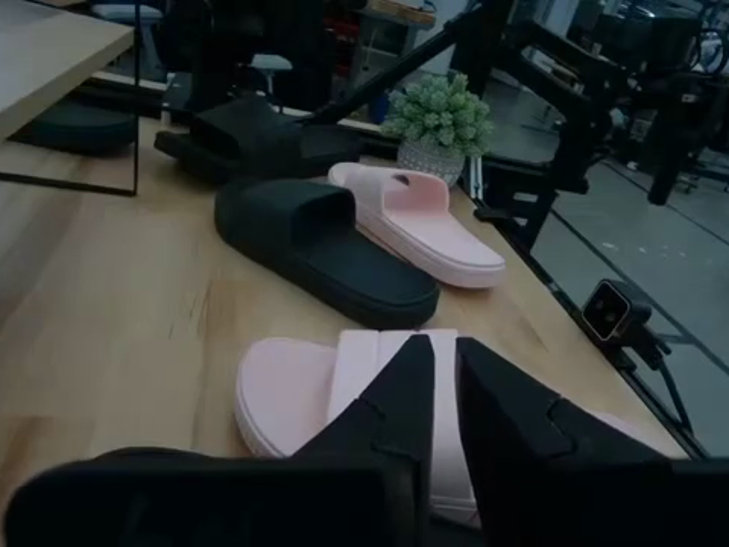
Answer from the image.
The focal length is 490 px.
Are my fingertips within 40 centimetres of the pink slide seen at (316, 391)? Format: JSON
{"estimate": true}

